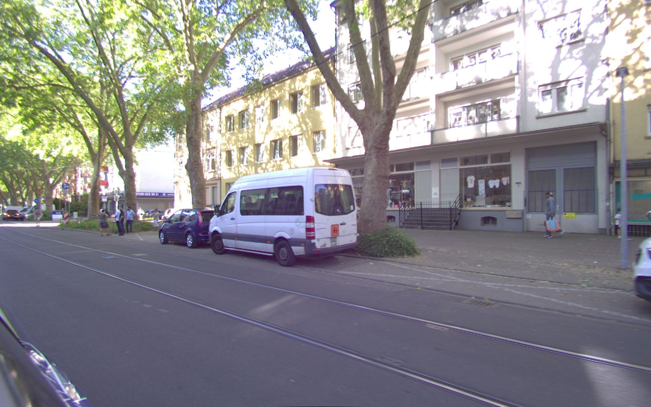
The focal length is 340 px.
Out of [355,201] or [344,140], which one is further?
[344,140]

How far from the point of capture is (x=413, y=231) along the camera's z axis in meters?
19.4

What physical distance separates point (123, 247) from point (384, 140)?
41.4 ft

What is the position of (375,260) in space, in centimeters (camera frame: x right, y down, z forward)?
(158, 162, 968)

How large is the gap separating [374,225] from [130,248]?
435 inches

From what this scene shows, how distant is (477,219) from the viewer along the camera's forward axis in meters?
18.3

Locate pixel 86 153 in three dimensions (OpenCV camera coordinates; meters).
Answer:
(-28.87, -5.90, 41.69)

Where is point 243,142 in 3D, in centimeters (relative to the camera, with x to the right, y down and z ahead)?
(-780, -584, 3423)

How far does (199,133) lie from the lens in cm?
1870

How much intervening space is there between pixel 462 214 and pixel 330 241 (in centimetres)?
1269

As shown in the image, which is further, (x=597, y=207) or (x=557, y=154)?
(x=557, y=154)

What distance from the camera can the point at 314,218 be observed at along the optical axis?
27.5 ft

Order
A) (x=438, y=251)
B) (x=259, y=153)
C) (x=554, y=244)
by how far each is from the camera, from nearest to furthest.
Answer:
(x=438, y=251)
(x=554, y=244)
(x=259, y=153)

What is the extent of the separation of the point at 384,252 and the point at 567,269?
444 cm

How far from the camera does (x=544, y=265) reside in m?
8.56

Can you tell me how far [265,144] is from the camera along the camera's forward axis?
3164 cm

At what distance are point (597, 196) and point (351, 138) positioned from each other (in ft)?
48.5

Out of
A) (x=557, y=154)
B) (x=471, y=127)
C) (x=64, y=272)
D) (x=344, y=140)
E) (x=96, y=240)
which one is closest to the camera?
(x=64, y=272)

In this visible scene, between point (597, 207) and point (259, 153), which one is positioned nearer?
point (597, 207)

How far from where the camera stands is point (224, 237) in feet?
37.0

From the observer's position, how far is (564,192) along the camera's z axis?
52.3 ft

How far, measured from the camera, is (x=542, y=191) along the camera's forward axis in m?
16.6

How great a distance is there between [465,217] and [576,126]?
6.59m
